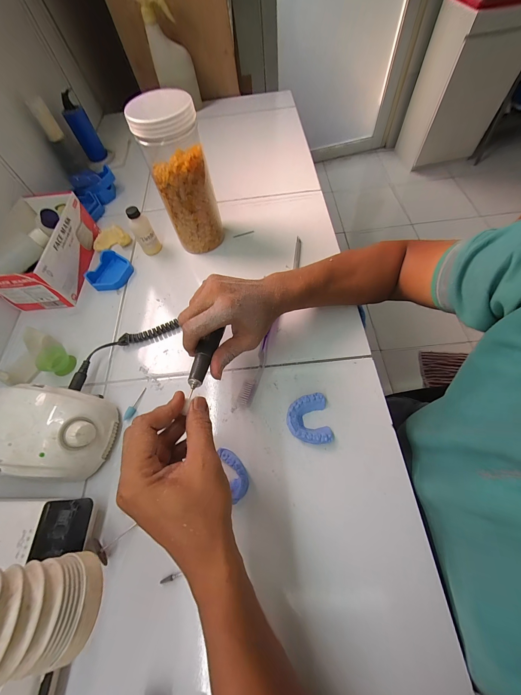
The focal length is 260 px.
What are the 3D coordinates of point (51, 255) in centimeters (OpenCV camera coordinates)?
(-34.1, -15.0, 42.6)

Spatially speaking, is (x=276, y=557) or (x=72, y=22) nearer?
(x=276, y=557)

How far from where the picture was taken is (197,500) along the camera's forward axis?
0.202 meters

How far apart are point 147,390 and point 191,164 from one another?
0.332 meters

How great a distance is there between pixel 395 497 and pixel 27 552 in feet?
1.256

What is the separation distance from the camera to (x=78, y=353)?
431 millimetres

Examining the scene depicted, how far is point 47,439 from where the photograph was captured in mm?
293

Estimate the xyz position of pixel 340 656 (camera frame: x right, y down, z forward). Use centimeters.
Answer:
(7.4, 28.6, 24.2)

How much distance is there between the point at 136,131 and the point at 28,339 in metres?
0.352

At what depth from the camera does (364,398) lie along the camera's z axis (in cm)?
35.6

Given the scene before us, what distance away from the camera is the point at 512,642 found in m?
0.183

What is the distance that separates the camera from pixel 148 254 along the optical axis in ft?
1.693

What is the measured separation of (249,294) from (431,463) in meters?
0.286

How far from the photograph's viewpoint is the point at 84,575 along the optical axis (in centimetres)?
19.1

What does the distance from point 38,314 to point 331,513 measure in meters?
0.557

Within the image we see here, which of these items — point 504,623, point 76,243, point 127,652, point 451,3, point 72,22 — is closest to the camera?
point 504,623

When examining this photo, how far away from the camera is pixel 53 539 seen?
0.258 meters

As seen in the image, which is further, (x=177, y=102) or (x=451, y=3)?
(x=451, y=3)

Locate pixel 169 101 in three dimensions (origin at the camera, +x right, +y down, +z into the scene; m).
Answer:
(-0.120, -0.324, 0.345)

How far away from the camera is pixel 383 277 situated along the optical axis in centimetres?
38.7

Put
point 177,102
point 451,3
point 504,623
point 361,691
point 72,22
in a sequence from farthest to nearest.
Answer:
1. point 451,3
2. point 72,22
3. point 177,102
4. point 361,691
5. point 504,623

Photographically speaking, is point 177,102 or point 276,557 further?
point 177,102

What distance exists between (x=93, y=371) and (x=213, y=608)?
1.152ft
